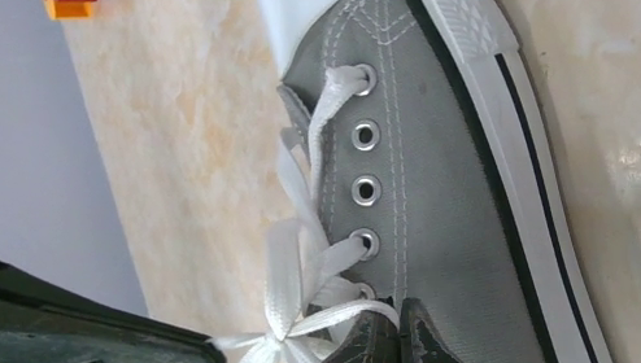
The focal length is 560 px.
* **depth of the knot at column 280, row 337:** 16.4 centimetres
* **proximity winner the spot at pixel column 139, row 227 vs the spot at pixel column 450, row 35:** the spot at pixel column 450, row 35
* **the spot at pixel column 275, row 211 z distance from camera:** 34.3 centimetres
* **the spot at pixel column 280, row 200 or the spot at pixel column 515, row 246 in front:** the spot at pixel column 515, row 246
* **the spot at pixel column 139, row 227–the knot at column 280, row 337 distance:** 51.2 centimetres
* **depth reading for the spot at pixel column 578, row 75:** 15.4 centimetres
